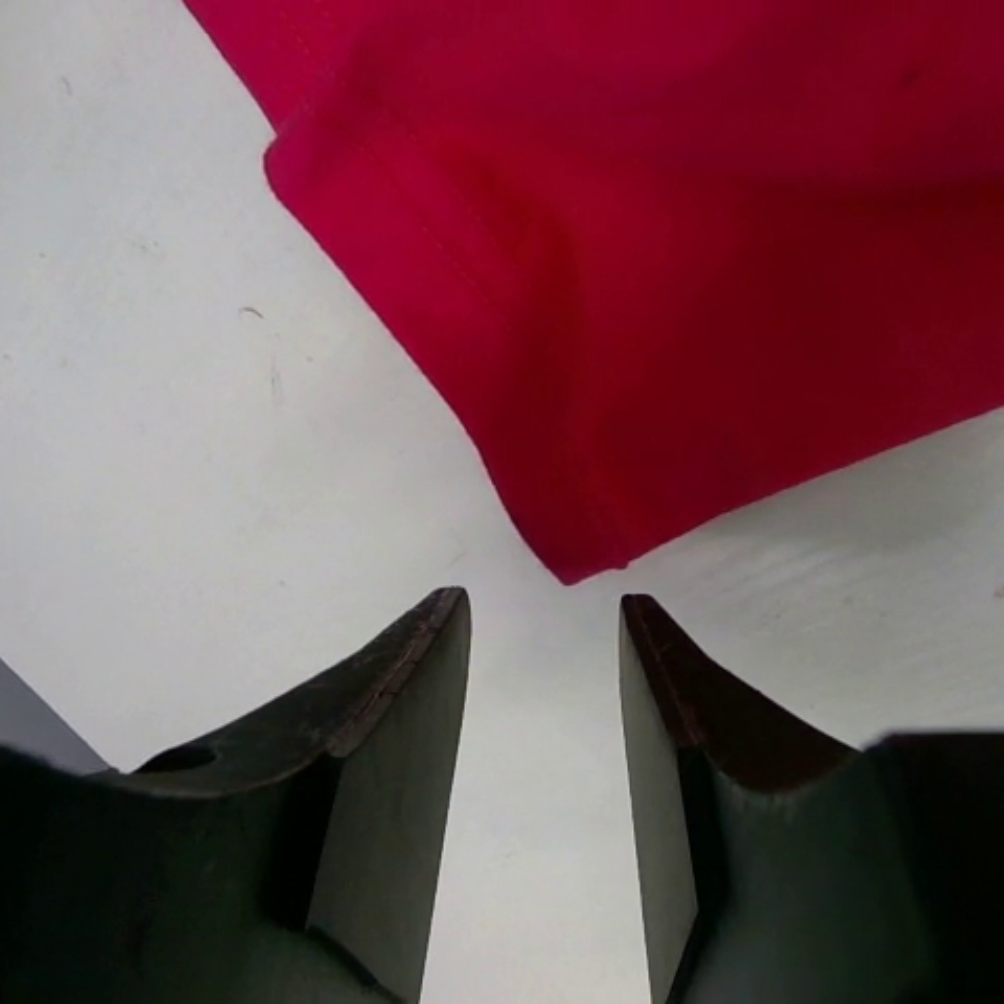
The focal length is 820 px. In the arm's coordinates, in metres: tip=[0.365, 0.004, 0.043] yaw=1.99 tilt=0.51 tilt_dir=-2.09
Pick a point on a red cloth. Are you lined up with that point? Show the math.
Red cloth: at (699, 252)
Spot straight below the gripper: (580, 550)
Offset right in the image: about 0.021 m
Offset up in the image: about 0.060 m
Image right, in the arm's axes = (cos(yaw), sin(yaw)) = (cos(1.99), sin(1.99)) = (-0.407, 0.913)
Image up, in the arm's axes = (-sin(yaw), cos(yaw)) = (-0.913, -0.407)
Move = offset right * image right + offset up * image up = 0.021 * (-0.407, 0.913) + 0.060 * (-0.913, -0.407) = (-0.063, -0.005) m
Goal = tip + move = (0.365, 0.004) + (-0.063, -0.005) = (0.302, -0.001) m
Length of the move = sqrt((-0.063)^2 + (-0.005)^2) = 0.063 m
Lined up (within 0.02 m)? 0.063 >= 0.02, so no
